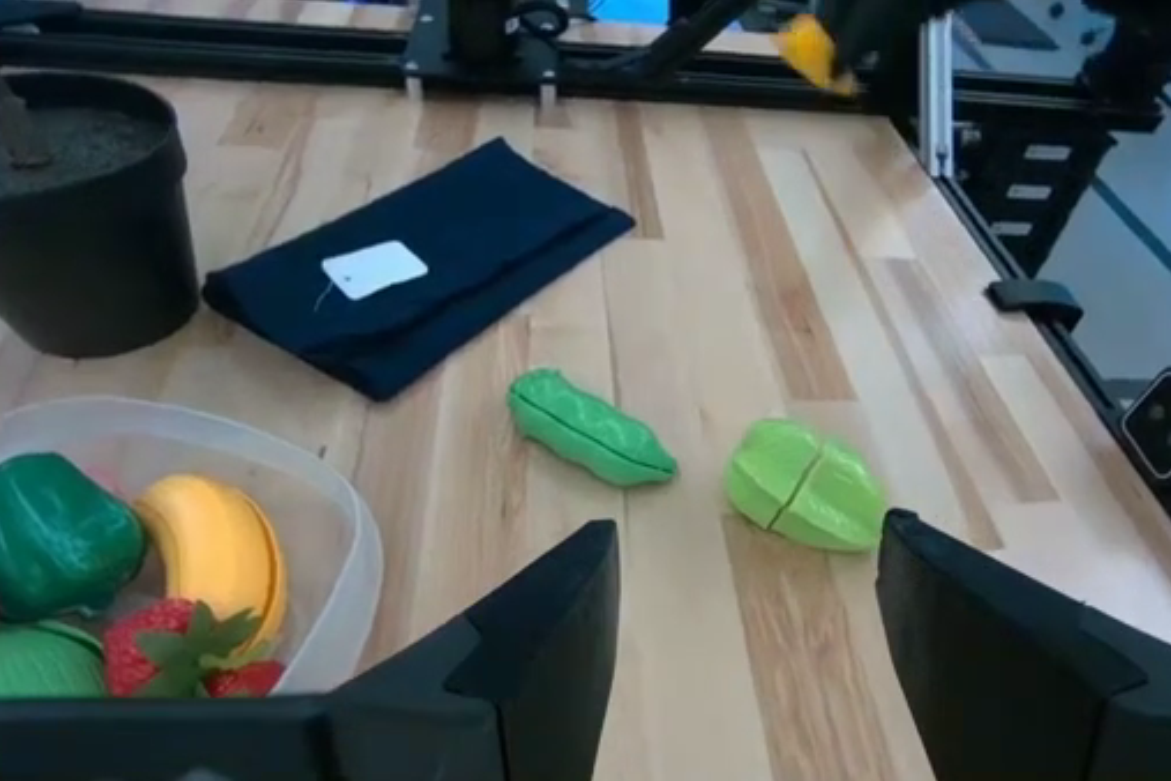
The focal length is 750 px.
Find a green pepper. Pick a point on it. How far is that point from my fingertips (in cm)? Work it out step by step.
Where the fingertips would meet: at (744, 550), depth ≈ 11.0 cm
Green pepper: at (45, 532), depth ≈ 24.3 cm
Forward = object depth − fingertip depth = 24.3 − 11.0 = 13.3 cm
Right of the fingertips ≈ -21.7 cm
Down from the fingertips ≈ 1.8 cm
Distance = √(forward² + right² + down²) = √(13.3² + (-21.7)² + 1.8²) = 25.5 cm
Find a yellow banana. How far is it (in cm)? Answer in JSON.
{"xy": [213, 551], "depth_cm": 26.3}
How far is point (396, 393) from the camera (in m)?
0.373
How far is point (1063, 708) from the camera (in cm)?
6.2
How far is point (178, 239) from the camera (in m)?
0.369
